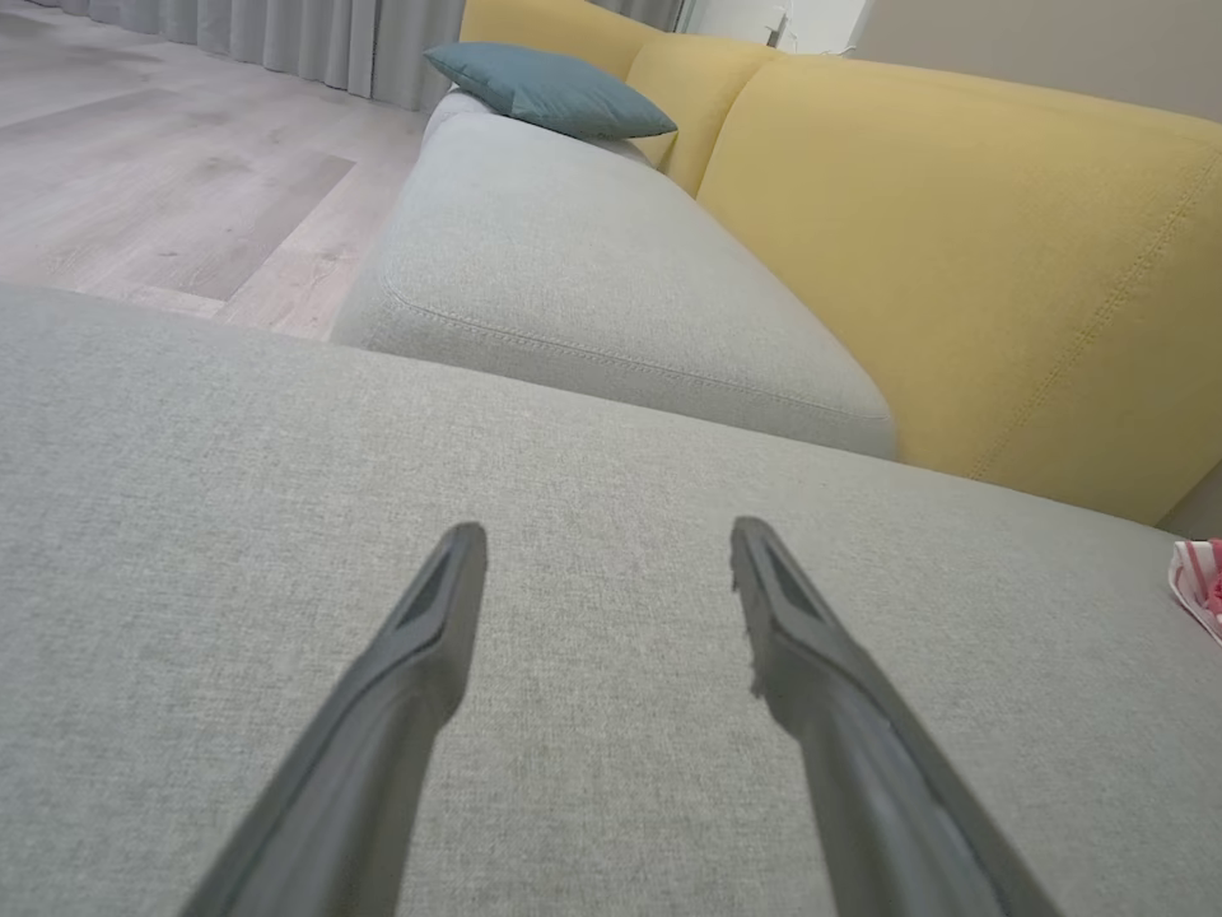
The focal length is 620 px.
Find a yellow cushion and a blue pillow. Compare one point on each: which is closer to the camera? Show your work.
Yellow cushion: pixel (1066, 256), depth ~ 55.1 cm
Blue pillow: pixel (539, 87), depth ~ 139.9 cm
Depths: 55.1 < 139.9
Closer: yellow cushion
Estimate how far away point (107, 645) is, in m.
0.159
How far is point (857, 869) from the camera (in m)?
0.062
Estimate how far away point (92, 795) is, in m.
0.132
